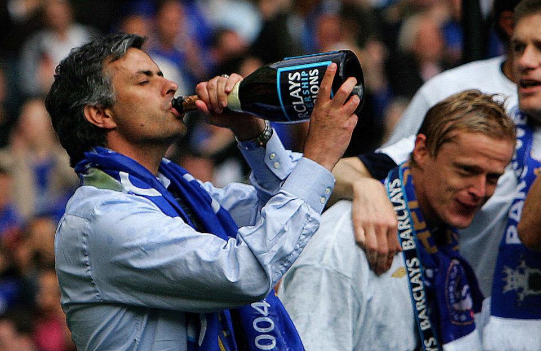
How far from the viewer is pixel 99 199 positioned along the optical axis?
500 cm

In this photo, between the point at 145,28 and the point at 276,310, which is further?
the point at 145,28

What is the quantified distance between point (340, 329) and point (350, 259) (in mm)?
273

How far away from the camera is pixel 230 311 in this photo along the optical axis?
212 inches

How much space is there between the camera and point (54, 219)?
13039 millimetres

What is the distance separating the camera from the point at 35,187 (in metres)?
13.6

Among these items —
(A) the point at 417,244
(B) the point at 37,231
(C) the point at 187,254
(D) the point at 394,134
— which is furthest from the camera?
(B) the point at 37,231

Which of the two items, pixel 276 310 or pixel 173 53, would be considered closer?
pixel 276 310

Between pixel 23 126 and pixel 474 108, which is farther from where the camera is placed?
pixel 23 126

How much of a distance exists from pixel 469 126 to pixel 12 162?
8.20 m

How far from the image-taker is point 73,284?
5047 millimetres

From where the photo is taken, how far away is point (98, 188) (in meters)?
5.16

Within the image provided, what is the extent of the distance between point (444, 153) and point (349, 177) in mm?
450

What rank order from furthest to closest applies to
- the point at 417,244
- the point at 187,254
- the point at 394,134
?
the point at 394,134 > the point at 417,244 > the point at 187,254

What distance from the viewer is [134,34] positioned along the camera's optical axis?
5875 millimetres

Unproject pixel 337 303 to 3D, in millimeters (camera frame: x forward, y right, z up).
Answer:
(5625, 216, -409)

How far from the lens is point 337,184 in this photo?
6.33 m

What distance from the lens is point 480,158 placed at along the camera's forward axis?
5.91m

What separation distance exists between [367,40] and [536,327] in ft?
29.4

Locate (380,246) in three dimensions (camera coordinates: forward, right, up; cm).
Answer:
(577, 36, -23)

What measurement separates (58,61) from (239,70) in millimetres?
1696

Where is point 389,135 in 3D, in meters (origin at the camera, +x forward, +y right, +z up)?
(13.91, 0.94, 0.32)

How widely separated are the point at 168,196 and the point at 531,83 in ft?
5.54
